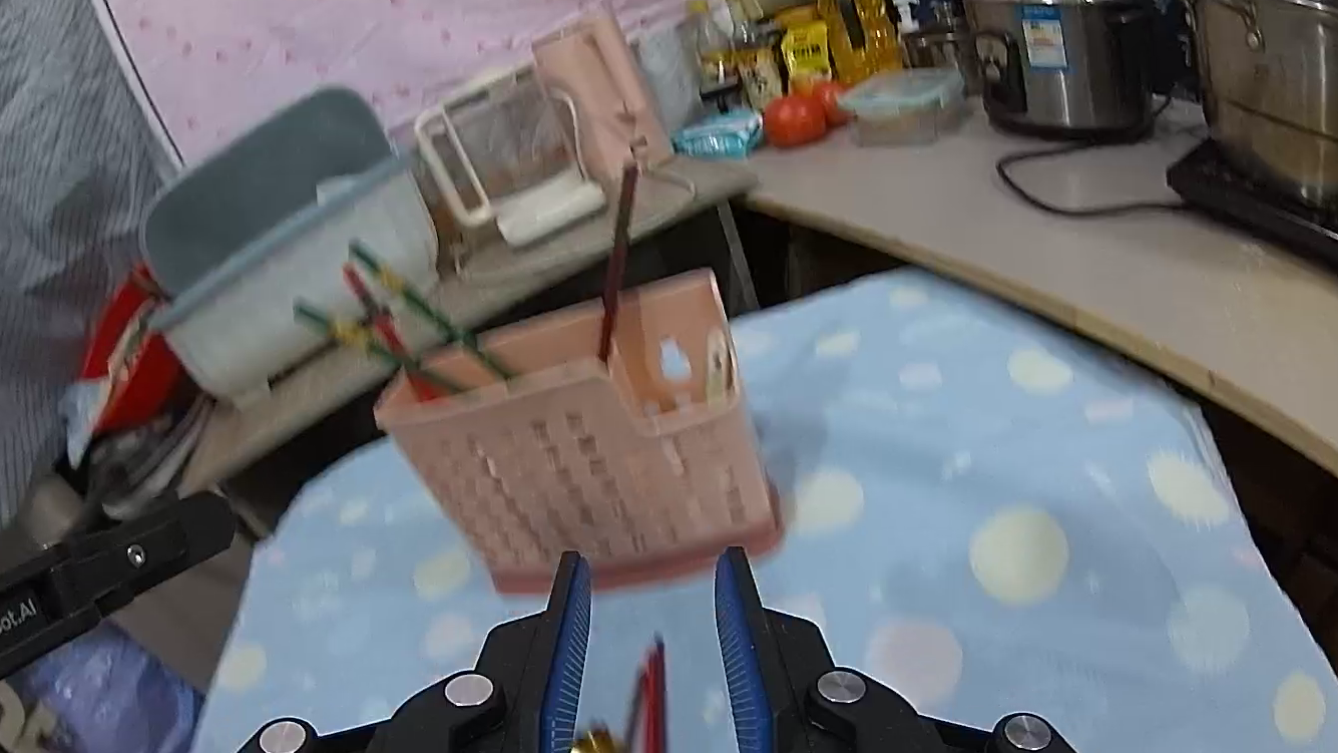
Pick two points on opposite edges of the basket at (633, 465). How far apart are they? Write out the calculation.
Physical size: about 15.6 cm
Opposite edges: (536, 318), (613, 584)
Apparent size = sqrt((613 - 536)^2 + (584 - 318)^2) = 277 px
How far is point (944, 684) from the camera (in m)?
0.239
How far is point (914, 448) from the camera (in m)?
0.350
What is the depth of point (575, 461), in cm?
30.2
